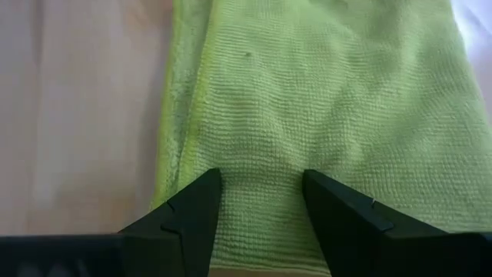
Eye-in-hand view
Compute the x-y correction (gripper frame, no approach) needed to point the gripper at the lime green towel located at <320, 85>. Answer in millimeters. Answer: 24 millimeters right, 38 millimeters up
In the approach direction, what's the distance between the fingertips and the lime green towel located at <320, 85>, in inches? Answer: 0.8 inches
